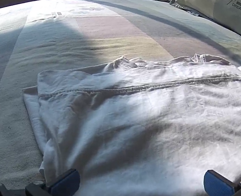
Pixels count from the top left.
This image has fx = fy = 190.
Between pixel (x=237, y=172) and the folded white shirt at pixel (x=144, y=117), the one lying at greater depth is the folded white shirt at pixel (x=144, y=117).
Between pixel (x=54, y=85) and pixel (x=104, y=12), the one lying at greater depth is pixel (x=104, y=12).
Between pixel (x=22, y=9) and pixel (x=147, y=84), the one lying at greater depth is pixel (x=22, y=9).
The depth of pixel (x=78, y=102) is 251 mm.
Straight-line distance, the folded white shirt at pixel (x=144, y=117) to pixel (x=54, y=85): 141 mm.
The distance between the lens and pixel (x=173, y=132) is 224 mm.
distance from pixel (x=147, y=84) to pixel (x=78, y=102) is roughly 113 mm
